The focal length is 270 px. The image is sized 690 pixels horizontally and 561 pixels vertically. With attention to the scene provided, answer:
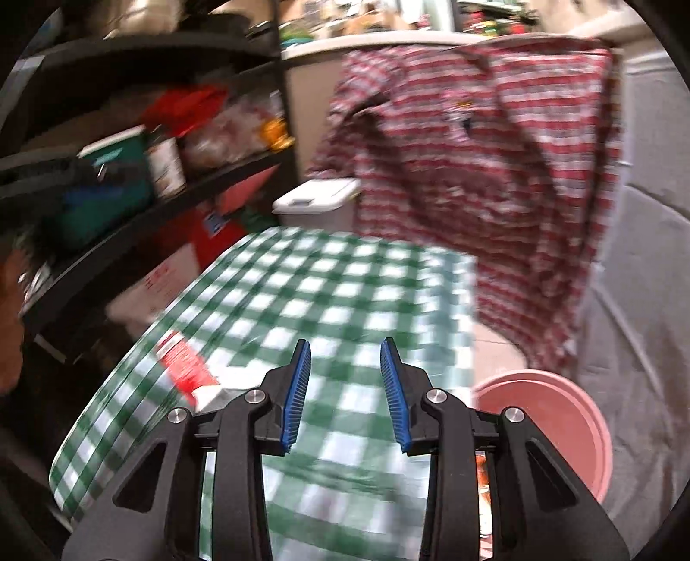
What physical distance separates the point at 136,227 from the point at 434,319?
1.650ft

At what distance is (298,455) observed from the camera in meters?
0.202

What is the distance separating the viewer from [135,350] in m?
0.307

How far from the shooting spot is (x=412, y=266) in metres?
0.429

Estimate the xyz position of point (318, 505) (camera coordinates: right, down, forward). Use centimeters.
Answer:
(-2.2, 18.4, 16.2)

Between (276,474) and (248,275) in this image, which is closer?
(276,474)

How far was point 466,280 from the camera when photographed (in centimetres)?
39.6

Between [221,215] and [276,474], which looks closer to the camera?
[276,474]

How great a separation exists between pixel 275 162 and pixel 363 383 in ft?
2.294

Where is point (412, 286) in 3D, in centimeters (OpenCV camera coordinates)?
(10.2, 0.5, 38.9)

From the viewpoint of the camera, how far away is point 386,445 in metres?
0.205

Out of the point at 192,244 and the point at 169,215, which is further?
the point at 192,244

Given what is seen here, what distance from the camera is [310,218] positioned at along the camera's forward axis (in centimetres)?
68.3

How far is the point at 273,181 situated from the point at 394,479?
0.901 m

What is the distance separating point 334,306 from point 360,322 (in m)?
0.049

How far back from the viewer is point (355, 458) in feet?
0.647

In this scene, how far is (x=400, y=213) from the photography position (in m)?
0.805

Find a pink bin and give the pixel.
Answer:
(556, 427)
